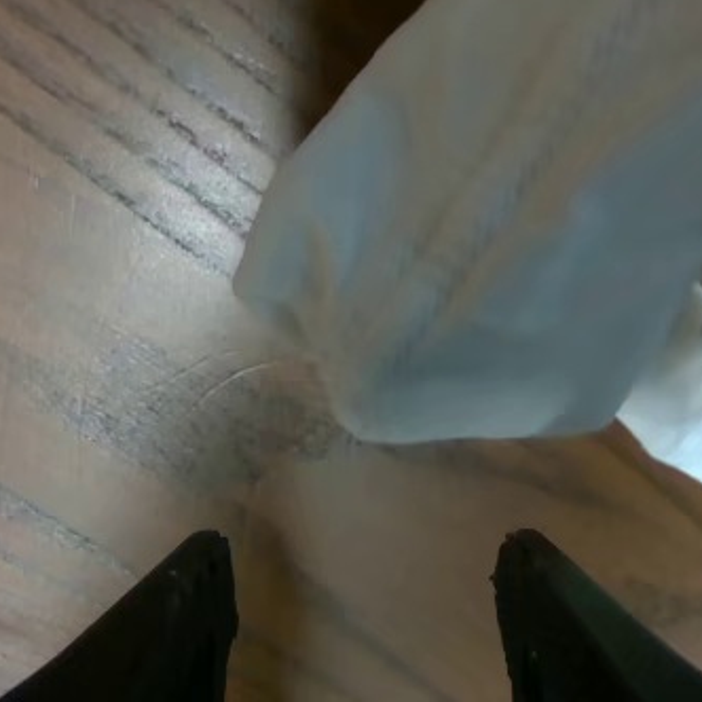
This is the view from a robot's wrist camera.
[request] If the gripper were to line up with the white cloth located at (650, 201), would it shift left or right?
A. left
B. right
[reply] B. right
